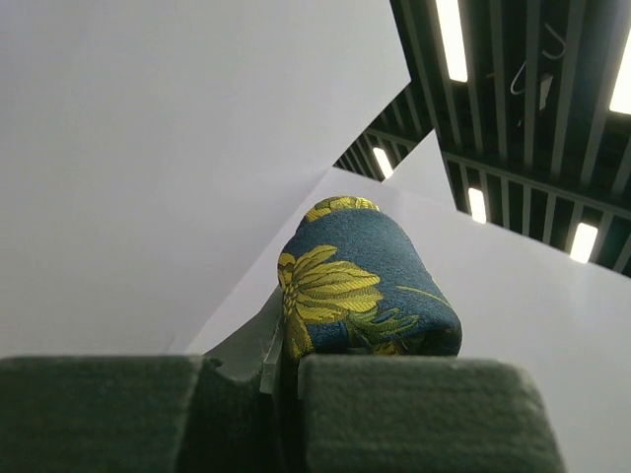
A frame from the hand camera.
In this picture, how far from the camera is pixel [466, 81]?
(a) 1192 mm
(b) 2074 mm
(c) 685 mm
(b) 2074 mm
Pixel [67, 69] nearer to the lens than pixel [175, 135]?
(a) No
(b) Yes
(b) Yes
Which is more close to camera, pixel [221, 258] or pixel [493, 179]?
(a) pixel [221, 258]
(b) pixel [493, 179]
(a) pixel [221, 258]
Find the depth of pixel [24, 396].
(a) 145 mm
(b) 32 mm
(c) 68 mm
(b) 32 mm
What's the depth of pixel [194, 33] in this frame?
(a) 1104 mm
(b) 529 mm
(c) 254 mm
(b) 529 mm
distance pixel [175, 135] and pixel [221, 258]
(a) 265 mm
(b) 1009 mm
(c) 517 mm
(a) 265 mm
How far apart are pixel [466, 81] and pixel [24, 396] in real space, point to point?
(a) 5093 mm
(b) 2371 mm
(b) 2371 mm
